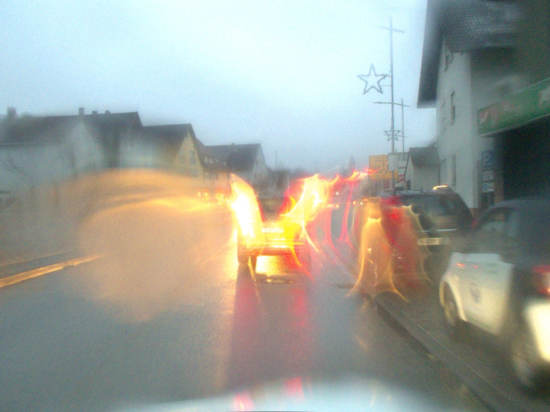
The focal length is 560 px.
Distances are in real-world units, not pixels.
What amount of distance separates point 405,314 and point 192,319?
2.91m

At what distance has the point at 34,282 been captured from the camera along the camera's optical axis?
1041cm

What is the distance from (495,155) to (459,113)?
1230 centimetres

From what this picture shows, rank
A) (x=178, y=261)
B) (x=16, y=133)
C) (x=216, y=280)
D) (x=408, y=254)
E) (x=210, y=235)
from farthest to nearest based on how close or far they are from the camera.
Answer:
(x=16, y=133), (x=178, y=261), (x=210, y=235), (x=216, y=280), (x=408, y=254)

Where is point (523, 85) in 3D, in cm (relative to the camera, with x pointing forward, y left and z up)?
(1265, -564, 261)

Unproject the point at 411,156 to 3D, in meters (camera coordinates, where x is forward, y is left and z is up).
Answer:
(32.30, -7.91, 2.74)

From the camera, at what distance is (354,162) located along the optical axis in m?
35.8

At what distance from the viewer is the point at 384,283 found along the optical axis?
935cm

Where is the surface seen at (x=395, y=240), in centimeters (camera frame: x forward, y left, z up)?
(919, -199, -54)

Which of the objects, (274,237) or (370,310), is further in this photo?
(274,237)

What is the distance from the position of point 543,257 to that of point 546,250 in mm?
97

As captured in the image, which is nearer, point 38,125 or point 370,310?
point 370,310

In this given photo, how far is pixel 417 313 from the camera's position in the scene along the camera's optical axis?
25.4 feet

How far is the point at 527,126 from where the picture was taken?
1268 cm

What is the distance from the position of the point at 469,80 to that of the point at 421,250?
15512 millimetres

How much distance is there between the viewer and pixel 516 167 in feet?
43.6

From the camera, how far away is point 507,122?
12.3 meters

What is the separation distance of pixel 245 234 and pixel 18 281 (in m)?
4.80

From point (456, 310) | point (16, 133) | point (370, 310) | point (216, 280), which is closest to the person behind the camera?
point (456, 310)

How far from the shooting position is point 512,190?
13219mm

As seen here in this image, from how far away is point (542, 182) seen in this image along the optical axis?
13.1m

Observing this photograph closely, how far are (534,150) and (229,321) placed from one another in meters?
9.28
